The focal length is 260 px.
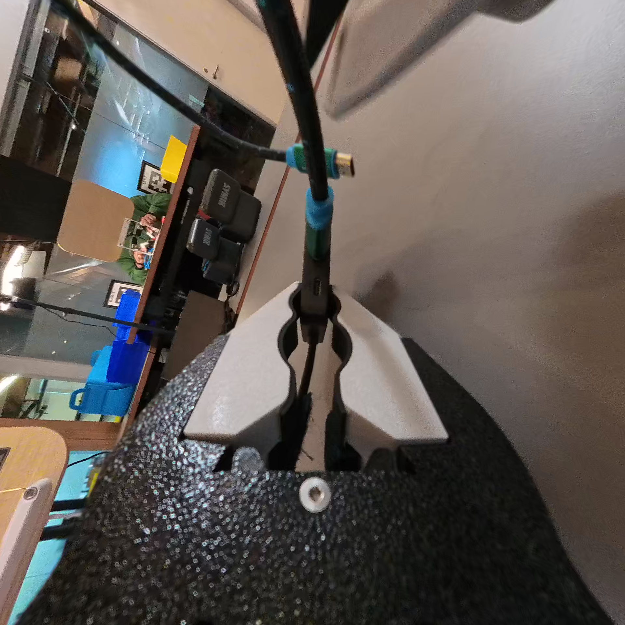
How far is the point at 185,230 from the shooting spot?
1451 millimetres

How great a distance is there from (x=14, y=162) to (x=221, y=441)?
1579mm

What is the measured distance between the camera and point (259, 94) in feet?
11.307

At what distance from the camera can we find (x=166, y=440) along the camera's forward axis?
6.2 cm

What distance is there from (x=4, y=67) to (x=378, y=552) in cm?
433.8

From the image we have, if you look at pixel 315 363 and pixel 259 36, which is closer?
pixel 315 363

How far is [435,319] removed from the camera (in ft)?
0.414

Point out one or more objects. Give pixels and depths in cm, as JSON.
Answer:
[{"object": "thin black switch", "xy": [314, 270], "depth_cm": 12.0}, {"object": "blue-and-green connector", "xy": [318, 223], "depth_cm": 10.1}, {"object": "grey table", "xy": [473, 270], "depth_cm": 11.7}]

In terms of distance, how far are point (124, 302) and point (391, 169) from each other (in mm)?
1867

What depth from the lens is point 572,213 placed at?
93 mm

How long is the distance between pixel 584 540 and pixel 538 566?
0.160 feet

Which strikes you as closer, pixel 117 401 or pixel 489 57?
pixel 489 57

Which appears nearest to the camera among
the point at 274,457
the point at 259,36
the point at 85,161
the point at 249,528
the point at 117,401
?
the point at 249,528

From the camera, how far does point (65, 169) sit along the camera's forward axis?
2787 millimetres

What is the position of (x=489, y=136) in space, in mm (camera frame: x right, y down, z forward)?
(86, -86, 128)

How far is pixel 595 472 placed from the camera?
0.240ft

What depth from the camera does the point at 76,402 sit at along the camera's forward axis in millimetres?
1702

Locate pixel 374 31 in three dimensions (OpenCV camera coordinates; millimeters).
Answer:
(16, -72, 67)
